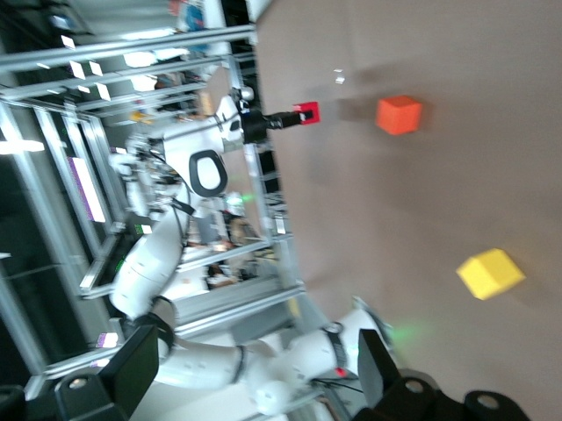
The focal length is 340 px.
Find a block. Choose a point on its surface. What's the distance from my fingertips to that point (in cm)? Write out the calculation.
Where the fingertips would meet: pixel (260, 335), depth ≈ 16.4 cm
Block: pixel (488, 274), depth ≈ 47.6 cm
Forward = object depth - fingertip depth = 47.6 - 16.4 = 31.2 cm
Right of the fingertips ≈ 30.1 cm
Down from the fingertips ≈ 2.8 cm
Distance = √(forward² + right² + down²) = √(31.2² + 30.1² + 2.8²) = 43.4 cm
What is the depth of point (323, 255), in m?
1.261
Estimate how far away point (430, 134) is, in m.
0.573
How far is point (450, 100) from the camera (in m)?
0.514
